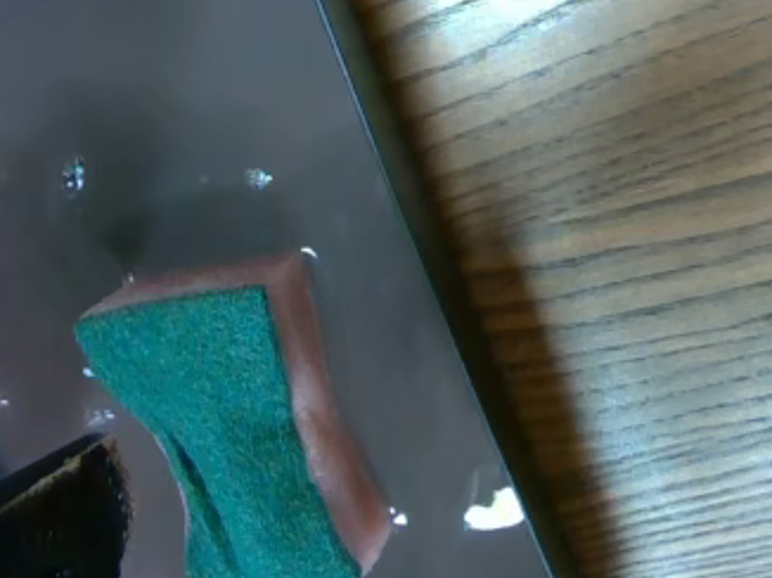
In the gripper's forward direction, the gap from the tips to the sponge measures 8.6cm.
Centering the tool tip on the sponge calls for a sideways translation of 7.3cm to the left.
